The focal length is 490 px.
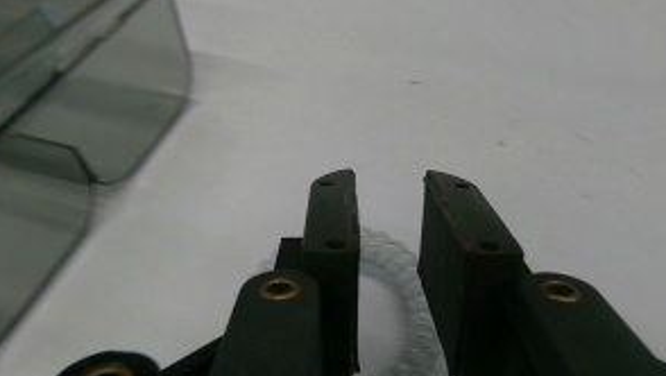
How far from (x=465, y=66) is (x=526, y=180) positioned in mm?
59

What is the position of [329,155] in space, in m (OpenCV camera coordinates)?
(-0.001, -0.011, 0.161)

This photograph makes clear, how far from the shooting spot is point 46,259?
5.50 inches

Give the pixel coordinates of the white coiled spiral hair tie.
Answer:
(383, 320)

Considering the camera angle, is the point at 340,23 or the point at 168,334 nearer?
the point at 168,334

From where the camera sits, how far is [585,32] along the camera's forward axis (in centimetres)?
19.9

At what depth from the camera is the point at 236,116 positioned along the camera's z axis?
175 millimetres

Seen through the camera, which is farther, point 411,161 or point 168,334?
point 411,161

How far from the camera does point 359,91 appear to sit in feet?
0.59

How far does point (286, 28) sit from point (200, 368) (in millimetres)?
172

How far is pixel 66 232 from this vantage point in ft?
0.48

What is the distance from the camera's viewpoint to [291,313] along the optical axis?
0.06 metres

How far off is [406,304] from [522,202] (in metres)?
0.05

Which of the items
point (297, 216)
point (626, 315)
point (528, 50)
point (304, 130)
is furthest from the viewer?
point (528, 50)

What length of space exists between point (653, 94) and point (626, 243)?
2.81 inches

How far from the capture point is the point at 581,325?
0.06 m

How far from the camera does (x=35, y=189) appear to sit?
0.16 metres

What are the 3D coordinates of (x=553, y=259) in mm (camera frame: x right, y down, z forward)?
(60, 19, 132)
